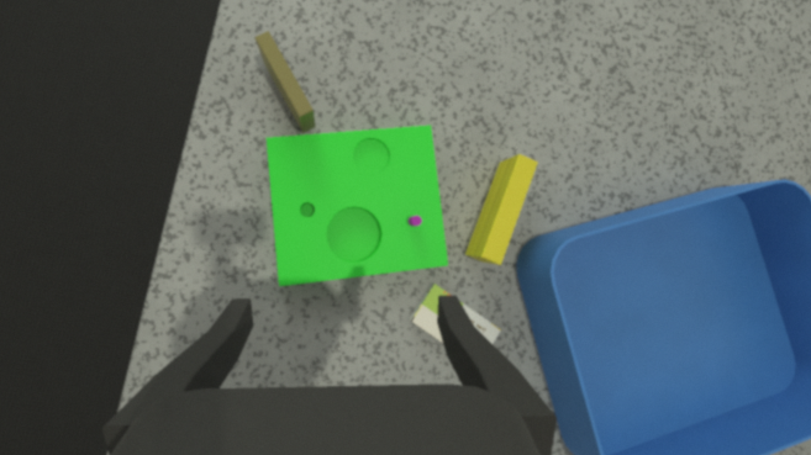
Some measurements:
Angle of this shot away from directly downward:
11°
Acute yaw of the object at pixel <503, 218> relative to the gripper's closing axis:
67°
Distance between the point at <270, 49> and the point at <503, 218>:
241 millimetres
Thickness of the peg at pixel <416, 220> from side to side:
9 millimetres
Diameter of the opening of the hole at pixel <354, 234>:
49 millimetres
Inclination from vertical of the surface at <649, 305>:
90°
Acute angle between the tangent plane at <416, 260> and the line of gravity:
90°
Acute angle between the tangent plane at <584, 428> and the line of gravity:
0°
